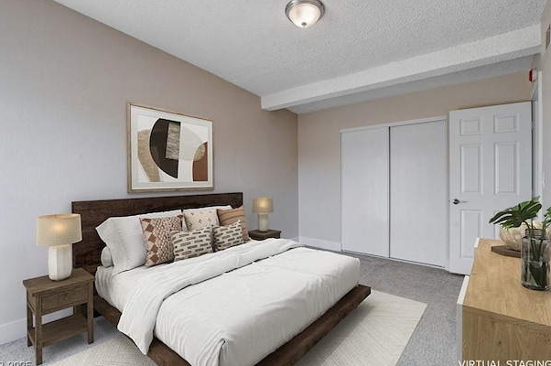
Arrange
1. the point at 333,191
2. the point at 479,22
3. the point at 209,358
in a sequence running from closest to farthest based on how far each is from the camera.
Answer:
1. the point at 209,358
2. the point at 479,22
3. the point at 333,191

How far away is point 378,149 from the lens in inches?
175

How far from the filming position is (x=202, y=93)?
358cm

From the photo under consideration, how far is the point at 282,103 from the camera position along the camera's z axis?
4216 mm

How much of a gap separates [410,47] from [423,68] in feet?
0.96

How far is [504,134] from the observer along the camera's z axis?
332cm

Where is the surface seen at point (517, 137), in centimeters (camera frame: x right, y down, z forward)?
(280, -53, 326)

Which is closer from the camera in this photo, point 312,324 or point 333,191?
point 312,324

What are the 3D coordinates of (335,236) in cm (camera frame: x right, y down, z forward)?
(106, 95, 495)

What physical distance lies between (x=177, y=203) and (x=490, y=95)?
4.09 m

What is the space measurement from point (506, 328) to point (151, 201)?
2.96 m

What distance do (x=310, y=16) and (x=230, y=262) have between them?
211cm

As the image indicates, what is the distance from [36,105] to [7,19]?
65 centimetres

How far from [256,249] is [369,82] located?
2.33 m

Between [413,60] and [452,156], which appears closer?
[413,60]

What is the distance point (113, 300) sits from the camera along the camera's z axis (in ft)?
7.19

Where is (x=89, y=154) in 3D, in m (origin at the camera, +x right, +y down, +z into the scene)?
(-1.74, -0.27, 2.59)

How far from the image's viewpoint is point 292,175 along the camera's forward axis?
5.21 m

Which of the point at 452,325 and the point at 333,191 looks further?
the point at 333,191

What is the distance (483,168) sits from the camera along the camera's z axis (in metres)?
3.46

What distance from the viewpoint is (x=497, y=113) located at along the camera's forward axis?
3.37 meters

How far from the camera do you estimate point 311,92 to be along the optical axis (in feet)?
12.7

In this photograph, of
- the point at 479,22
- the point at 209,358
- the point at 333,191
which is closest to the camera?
the point at 209,358
